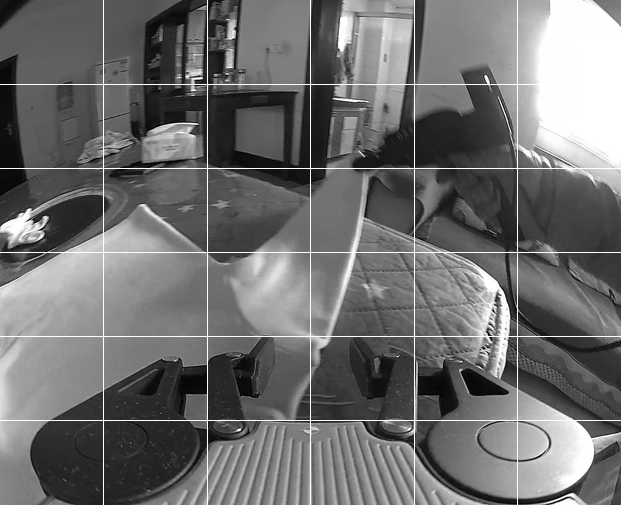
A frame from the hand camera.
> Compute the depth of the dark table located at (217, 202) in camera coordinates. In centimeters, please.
39.1 cm.
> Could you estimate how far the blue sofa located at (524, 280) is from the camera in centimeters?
84.6 cm or so.
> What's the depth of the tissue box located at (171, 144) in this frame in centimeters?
51.9 cm.
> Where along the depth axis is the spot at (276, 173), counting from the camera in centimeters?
242.2 cm or so.
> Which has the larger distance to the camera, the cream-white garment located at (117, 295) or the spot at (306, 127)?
The spot at (306, 127) sits farther back.
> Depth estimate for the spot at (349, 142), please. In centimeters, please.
Around 295.1 cm.
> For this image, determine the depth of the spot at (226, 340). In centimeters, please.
I'd estimate 18.9 cm.
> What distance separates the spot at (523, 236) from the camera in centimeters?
Roughly 21.4 cm.
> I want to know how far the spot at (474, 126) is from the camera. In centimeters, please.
About 21.1 cm.
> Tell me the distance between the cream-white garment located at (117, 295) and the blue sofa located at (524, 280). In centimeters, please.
Best guess: 114.0 cm.
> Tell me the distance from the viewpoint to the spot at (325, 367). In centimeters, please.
Looks like 19.2 cm.
